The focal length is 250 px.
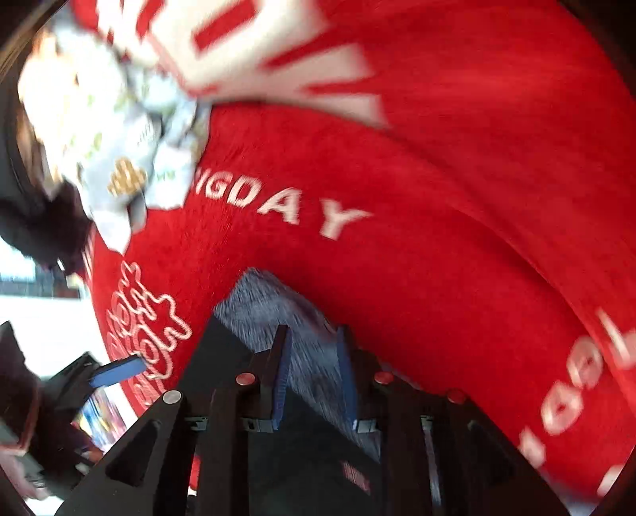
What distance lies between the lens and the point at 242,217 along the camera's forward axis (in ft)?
0.594

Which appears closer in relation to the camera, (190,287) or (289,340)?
(289,340)

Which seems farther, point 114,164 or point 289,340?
point 114,164

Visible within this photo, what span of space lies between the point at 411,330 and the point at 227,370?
0.385 ft

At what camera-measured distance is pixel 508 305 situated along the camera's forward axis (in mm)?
103

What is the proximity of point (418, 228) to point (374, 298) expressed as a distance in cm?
4.8

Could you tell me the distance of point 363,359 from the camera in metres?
0.092

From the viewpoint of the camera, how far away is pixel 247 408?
0.225 feet

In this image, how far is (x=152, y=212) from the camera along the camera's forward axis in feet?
0.785

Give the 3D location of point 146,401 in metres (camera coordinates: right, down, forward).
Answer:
(-0.216, 0.172, 0.228)

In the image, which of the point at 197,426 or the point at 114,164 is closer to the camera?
the point at 197,426

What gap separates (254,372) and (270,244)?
0.102 metres

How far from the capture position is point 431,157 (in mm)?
123

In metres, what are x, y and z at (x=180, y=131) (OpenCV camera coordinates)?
(-0.144, -0.148, 0.206)

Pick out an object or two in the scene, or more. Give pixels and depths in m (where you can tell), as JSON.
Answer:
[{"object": "dark garment", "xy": [35, 222]}, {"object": "grey waistband", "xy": [270, 310], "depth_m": 0.142}]

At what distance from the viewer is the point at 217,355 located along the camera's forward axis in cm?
15.0

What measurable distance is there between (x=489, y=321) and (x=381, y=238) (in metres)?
0.080

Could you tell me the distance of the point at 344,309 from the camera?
0.143m
